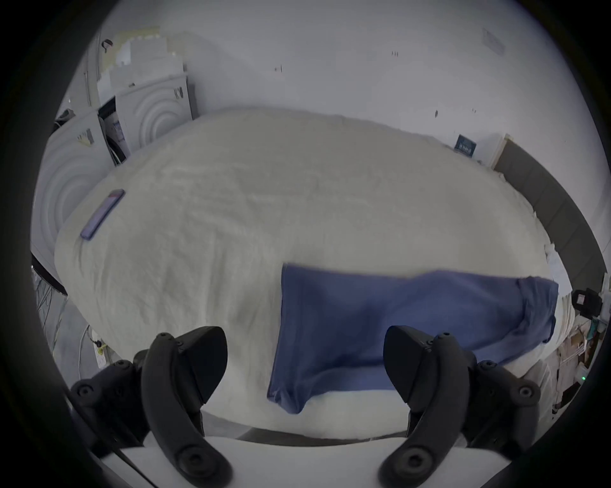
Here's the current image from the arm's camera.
In terms of distance to the camera, which is greater: point (x=176, y=184) or point (x=256, y=123)?
Point (x=256, y=123).
Please identify which of point (x=158, y=295) and point (x=327, y=139) is nearest the camera.
Point (x=158, y=295).
Is point (x=199, y=196) further away from the camera than point (x=247, y=258)?
Yes.
Point (x=250, y=192) — depth? Answer in centimeters.
30.0 cm.
